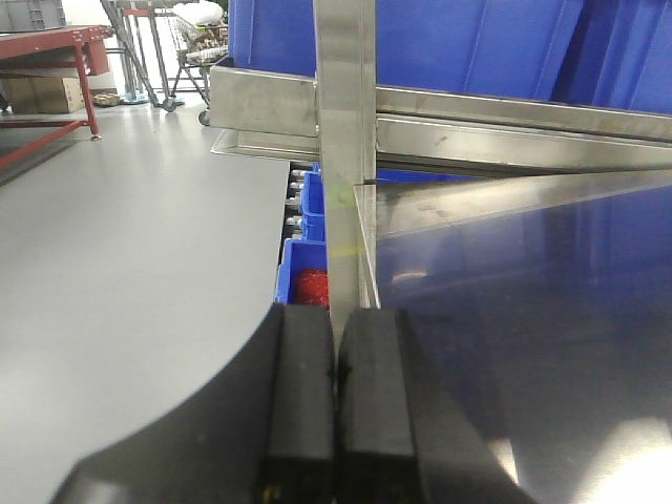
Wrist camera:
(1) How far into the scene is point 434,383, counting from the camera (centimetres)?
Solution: Roughly 8.7 cm
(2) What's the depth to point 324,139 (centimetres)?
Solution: Roughly 59.1 cm
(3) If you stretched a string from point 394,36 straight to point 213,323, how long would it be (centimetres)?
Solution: Roughly 102.2 cm
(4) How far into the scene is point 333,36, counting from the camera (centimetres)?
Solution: Roughly 54.0 cm
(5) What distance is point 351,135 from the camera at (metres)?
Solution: Roughly 0.589 m
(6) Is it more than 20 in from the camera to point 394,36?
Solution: Yes
